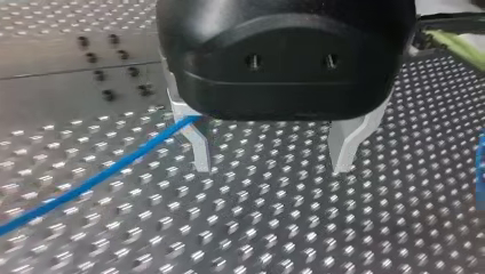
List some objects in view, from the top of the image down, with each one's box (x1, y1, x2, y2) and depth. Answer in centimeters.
- yellow-green strap: [427, 30, 485, 71], 58.2 cm
- black screw: [109, 34, 120, 45], 36.7 cm
- black screw: [78, 37, 89, 48], 35.1 cm
- black screw: [86, 53, 98, 63], 33.6 cm
- black screw: [127, 66, 140, 78], 33.6 cm
- black screw: [94, 70, 106, 81], 31.9 cm
- black screw: [138, 84, 153, 97], 32.0 cm
- black screw: [102, 89, 116, 102], 30.4 cm

